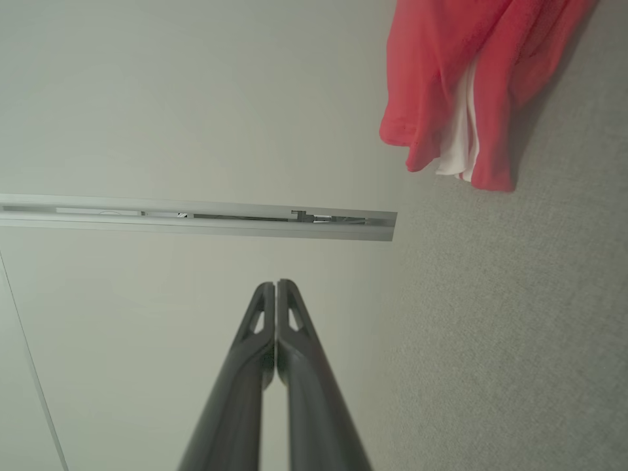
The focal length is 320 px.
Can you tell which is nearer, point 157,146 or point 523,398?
point 523,398

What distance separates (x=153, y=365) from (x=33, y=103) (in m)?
0.680

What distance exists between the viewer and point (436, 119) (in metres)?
0.252

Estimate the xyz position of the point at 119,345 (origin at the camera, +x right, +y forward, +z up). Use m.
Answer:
(-0.518, 0.789, -0.293)

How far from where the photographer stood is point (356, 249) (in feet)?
2.610

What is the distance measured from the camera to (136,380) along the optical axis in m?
0.818

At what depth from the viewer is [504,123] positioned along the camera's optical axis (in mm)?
225

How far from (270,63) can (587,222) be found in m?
0.645

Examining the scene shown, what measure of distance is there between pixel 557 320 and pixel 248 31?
27.41 inches

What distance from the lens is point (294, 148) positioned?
721mm

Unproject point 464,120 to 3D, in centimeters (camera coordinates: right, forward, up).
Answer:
(10.9, 25.5, 8.3)

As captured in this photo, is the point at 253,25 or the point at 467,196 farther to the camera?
the point at 253,25

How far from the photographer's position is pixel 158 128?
676 mm

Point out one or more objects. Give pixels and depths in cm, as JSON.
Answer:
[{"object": "red garment", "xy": [464, 86], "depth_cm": 24.4}]

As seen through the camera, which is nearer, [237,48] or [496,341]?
[496,341]

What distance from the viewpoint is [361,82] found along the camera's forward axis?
2.289ft

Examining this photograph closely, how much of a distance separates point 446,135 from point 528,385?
179mm

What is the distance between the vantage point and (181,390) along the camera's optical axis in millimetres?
839
